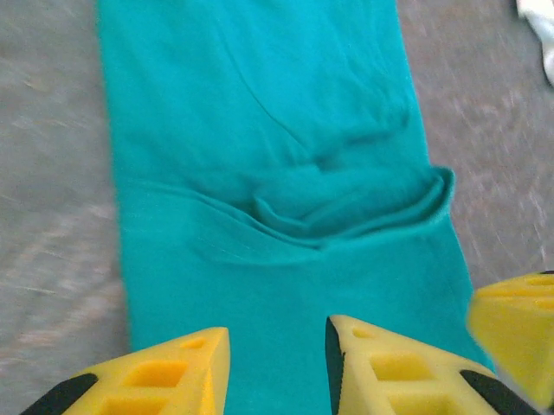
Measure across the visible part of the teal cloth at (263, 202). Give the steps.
Real size ≈ 18.8 cm
Edge pixels: (119, 216), (454, 184)
Size in pixels = √((454 − 119)² + (216 − 184)²) = 337 px
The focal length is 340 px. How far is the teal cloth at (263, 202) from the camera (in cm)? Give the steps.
Depth = focal length × real size / size in pixels = 340 × 18.8 / 337 = 19.0 cm
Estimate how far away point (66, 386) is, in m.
0.062
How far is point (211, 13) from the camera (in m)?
0.199
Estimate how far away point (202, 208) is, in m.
0.173
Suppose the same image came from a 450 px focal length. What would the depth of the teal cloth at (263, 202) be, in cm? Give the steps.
Depth = focal length × real size / size in pixels = 450 × 18.8 / 337 = 25.1 cm
